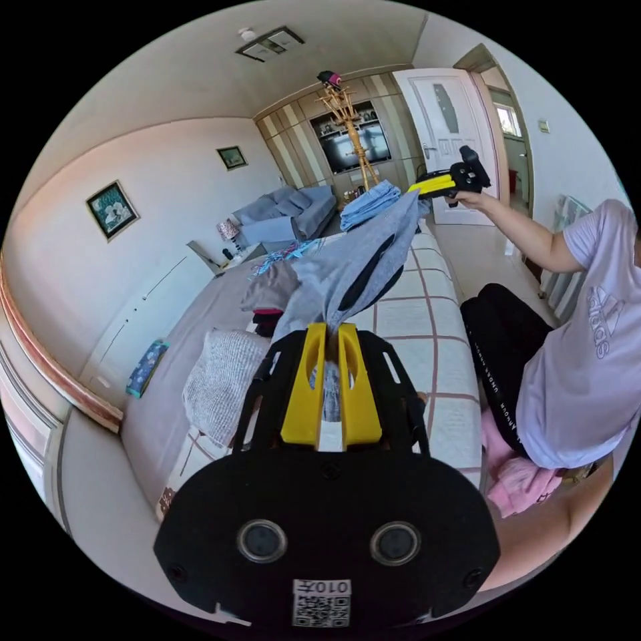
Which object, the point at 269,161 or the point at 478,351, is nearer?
the point at 478,351

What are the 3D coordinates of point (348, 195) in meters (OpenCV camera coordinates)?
(0.527, -2.583, 3.138)

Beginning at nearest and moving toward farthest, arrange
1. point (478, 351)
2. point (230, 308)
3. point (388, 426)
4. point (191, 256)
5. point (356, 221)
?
point (388, 426), point (478, 351), point (356, 221), point (230, 308), point (191, 256)

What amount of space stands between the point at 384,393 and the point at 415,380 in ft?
1.688

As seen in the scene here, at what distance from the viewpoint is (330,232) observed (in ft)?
9.531

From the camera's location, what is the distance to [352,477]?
4.5cm

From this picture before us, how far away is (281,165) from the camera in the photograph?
3.294 meters

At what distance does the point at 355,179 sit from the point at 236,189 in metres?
2.504

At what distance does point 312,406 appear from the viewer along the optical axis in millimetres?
72

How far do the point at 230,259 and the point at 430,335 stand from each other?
2789mm

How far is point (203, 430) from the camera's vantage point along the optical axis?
1.442 feet

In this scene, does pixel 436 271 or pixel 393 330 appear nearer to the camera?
pixel 393 330

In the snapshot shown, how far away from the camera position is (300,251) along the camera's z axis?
4.453ft

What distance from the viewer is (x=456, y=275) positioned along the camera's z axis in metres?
1.477

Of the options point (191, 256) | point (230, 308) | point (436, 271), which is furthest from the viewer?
point (191, 256)

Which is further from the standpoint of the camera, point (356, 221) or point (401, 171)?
point (401, 171)

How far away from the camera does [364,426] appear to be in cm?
6.4

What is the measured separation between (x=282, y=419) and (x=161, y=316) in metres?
2.431

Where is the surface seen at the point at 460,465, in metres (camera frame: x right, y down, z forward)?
(0.345, 0.345, 0.309)

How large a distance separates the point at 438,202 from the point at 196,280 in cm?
340.7

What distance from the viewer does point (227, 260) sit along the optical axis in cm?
246.9

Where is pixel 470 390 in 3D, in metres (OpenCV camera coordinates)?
(0.440, 0.186, 0.432)

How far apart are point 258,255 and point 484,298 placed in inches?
102.13
